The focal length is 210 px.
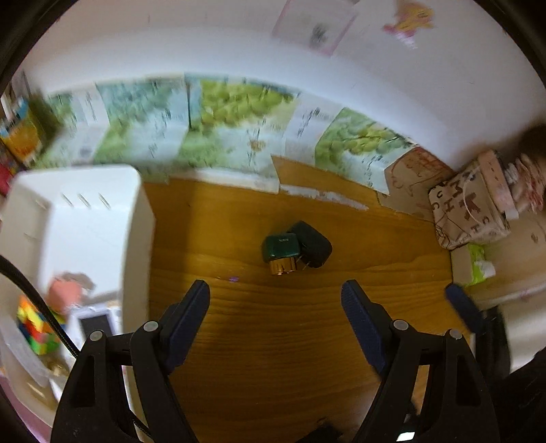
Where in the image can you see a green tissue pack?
(478, 266)

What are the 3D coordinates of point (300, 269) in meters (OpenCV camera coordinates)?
(0.034, 0.052, 0.263)

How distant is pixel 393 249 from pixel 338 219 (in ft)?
0.398

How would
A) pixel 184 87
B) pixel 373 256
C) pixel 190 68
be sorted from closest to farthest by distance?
pixel 190 68 → pixel 184 87 → pixel 373 256

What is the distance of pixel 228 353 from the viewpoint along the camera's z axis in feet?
0.679

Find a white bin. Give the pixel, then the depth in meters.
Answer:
(137, 218), 0.158 meters

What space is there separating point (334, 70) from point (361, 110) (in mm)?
77

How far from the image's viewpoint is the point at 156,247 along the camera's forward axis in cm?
22.3

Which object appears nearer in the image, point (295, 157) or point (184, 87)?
point (184, 87)

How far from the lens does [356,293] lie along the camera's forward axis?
0.099 metres

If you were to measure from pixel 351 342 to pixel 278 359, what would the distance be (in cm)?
10.6

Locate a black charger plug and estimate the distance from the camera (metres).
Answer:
(312, 244), 0.252 metres

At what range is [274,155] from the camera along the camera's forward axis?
0.309m

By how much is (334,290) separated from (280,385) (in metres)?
0.147

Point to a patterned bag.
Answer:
[468, 208]

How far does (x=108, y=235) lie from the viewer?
206 millimetres

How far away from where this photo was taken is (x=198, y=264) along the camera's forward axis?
0.232 m

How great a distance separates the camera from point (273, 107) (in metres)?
0.257

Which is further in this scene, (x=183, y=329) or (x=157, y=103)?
(x=157, y=103)

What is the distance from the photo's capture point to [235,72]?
0.658ft

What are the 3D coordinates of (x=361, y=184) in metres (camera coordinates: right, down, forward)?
(0.155, -0.076, 0.341)

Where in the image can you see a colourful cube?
(32, 329)

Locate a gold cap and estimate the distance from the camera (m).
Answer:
[283, 266], 0.228 m
